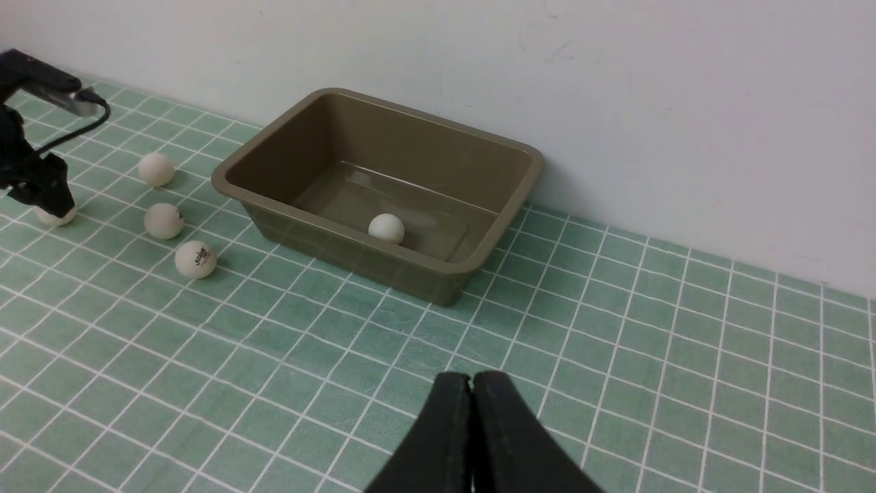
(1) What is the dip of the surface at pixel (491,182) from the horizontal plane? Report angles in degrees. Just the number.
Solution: 87
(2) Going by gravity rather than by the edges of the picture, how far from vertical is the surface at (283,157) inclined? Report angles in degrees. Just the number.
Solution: 8
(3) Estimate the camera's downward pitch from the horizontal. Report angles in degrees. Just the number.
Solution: 44
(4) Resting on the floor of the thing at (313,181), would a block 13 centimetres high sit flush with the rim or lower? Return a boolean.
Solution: False
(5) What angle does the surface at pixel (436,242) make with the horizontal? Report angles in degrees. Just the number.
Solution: 0
